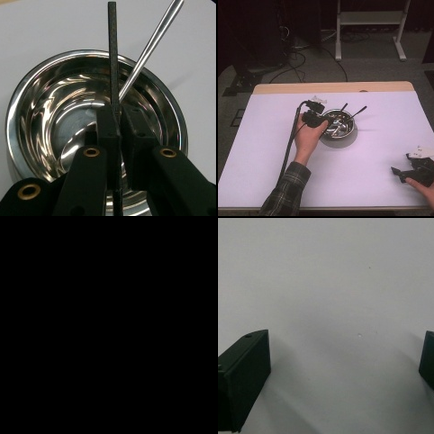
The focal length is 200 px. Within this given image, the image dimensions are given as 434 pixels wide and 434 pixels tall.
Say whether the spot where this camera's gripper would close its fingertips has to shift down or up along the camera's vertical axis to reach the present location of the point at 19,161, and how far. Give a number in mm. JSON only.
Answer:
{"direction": "down", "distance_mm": 26}

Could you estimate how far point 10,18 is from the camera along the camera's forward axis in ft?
0.806

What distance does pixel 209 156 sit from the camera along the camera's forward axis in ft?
0.713

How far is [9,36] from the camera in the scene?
0.231 metres

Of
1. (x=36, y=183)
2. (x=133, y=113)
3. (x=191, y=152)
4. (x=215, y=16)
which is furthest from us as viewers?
(x=215, y=16)

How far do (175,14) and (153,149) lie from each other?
0.154m

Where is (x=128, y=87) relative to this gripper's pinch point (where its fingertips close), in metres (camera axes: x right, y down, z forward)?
(0.013, -0.026, 0.065)

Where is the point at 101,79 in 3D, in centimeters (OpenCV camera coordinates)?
(-0.7, -2.8, 19.3)

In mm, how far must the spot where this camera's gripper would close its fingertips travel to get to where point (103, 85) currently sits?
88

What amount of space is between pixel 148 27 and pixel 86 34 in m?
0.103

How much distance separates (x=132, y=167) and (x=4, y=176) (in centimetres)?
12.8

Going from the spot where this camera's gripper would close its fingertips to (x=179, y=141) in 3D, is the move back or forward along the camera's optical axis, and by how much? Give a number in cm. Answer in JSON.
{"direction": "forward", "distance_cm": 4.2}

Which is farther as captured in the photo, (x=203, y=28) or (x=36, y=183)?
(x=203, y=28)

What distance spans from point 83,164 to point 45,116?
0.114m

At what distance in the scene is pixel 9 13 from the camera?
0.816 ft

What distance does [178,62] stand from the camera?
28.1 centimetres

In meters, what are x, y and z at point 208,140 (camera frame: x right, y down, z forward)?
(0.115, 0.037, 0.228)

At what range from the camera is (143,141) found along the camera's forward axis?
77 millimetres

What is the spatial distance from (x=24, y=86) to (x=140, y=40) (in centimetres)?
19.5

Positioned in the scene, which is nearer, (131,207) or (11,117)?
(131,207)

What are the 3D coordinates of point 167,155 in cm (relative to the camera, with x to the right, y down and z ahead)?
(2.2, 1.7, 7.3)

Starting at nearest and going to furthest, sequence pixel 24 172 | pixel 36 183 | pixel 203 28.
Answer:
pixel 36 183 → pixel 24 172 → pixel 203 28

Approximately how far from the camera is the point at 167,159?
0.225 ft

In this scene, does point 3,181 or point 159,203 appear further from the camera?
point 3,181

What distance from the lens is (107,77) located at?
0.192 metres

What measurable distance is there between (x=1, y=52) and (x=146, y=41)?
0.193 metres

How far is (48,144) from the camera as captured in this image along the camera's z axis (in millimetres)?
165
